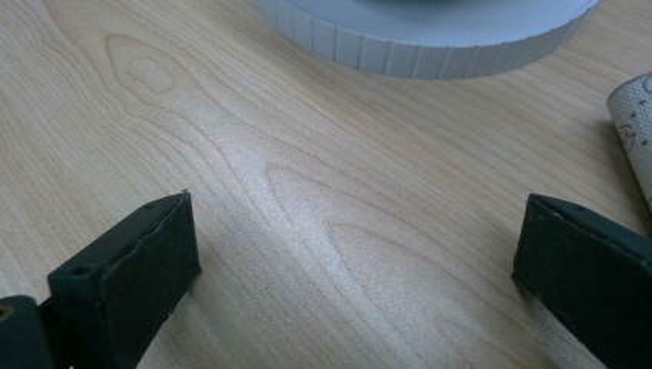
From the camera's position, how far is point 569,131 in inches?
4.57

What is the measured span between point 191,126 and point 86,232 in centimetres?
4.7

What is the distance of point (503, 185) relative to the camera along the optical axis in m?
0.107

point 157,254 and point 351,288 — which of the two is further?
point 351,288

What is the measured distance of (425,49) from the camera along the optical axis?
0.117 meters

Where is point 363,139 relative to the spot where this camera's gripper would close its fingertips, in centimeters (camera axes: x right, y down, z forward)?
(0.4, -2.2, 0.3)

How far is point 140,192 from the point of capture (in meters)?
0.107

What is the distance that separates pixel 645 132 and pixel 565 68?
4.4cm

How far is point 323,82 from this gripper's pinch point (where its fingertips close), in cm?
4.9

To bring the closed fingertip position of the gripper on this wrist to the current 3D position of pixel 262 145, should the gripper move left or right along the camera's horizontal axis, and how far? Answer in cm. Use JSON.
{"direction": "left", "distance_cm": 3.0}

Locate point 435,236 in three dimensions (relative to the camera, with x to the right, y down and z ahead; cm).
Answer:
(3.3, 1.5, 9.9)

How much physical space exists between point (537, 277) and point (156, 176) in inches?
4.42

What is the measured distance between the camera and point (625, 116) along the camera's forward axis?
0.104m

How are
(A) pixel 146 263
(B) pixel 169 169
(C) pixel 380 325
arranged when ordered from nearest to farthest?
1. (A) pixel 146 263
2. (C) pixel 380 325
3. (B) pixel 169 169

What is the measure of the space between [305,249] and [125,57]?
0.109 m

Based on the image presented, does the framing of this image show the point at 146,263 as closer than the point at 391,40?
Yes

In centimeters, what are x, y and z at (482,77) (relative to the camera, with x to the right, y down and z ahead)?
(6.0, -4.1, 12.8)

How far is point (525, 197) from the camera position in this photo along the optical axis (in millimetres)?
105

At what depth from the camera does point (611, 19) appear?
0.469 ft

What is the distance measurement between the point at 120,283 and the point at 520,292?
96 mm

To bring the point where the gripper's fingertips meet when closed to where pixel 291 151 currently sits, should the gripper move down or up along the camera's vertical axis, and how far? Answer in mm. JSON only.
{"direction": "up", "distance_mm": 18}

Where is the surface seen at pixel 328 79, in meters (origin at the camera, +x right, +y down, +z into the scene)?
(0.001, -0.040, 0.128)

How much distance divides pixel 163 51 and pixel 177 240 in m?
0.097

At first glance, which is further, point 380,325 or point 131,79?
point 131,79

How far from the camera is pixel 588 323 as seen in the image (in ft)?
0.216

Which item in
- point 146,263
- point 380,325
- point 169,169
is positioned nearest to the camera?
point 146,263

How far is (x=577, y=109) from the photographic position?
0.120 m
